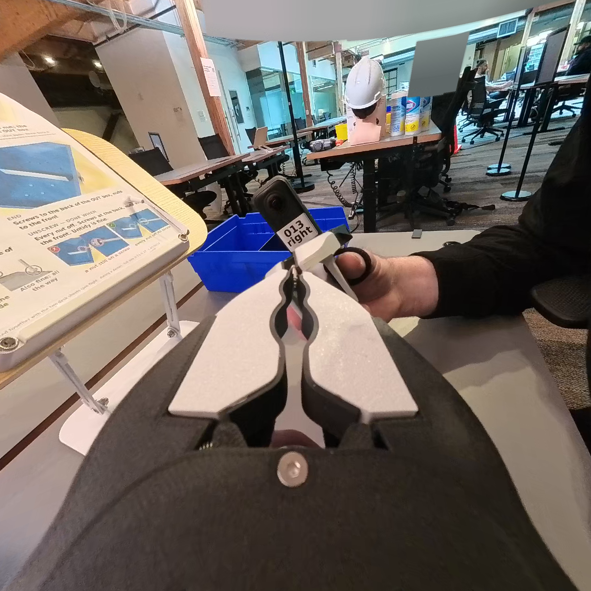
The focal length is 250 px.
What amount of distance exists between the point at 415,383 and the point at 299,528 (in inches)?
1.79

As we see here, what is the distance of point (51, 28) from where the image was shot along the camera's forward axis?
400.1 cm

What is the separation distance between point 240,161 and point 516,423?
3.233 meters

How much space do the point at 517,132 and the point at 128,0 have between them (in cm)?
730.3

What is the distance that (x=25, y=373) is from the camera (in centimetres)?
43.9

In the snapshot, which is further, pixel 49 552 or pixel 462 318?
pixel 462 318

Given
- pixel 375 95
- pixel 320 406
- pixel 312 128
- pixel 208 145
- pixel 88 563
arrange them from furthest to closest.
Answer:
pixel 312 128
pixel 208 145
pixel 375 95
pixel 320 406
pixel 88 563

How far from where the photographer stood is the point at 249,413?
2.61 inches

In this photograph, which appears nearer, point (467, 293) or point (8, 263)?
point (8, 263)

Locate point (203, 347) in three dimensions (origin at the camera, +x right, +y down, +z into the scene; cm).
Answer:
(-2.9, 1.7, 8.1)

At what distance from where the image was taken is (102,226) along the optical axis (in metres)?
0.293

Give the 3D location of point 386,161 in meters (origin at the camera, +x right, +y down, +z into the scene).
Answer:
(0.763, -1.134, 2.128)

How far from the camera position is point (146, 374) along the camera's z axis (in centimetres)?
7.2

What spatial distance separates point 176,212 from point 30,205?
0.150 meters

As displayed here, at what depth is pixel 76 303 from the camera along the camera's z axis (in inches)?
8.72

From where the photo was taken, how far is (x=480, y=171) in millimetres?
3273

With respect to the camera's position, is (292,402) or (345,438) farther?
(292,402)

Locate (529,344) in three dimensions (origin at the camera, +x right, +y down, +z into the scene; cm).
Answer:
(28.4, 6.0, 30.8)

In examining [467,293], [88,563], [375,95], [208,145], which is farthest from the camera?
[208,145]

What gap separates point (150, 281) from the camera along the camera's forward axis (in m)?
0.297

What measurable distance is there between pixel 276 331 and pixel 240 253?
0.374 metres

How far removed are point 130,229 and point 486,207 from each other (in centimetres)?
282.6

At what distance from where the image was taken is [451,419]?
6.2 centimetres
